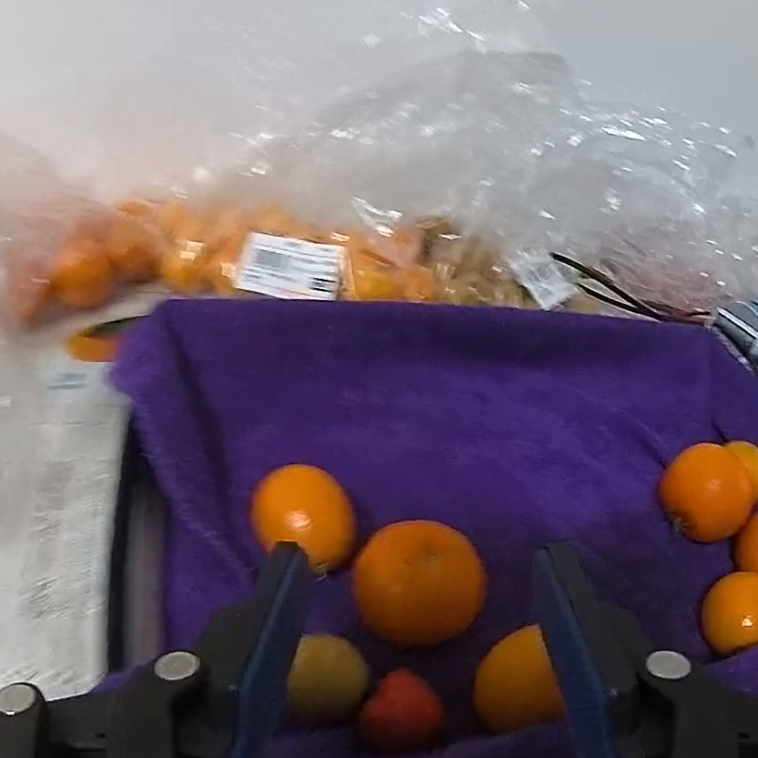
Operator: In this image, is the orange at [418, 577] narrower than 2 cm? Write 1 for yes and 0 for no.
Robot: 0
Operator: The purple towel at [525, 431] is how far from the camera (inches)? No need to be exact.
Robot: 10 in.
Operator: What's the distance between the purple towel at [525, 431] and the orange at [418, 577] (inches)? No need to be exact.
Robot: 5 in.
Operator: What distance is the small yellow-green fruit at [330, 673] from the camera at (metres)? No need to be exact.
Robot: 0.13 m.
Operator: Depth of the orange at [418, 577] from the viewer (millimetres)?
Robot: 157 mm.
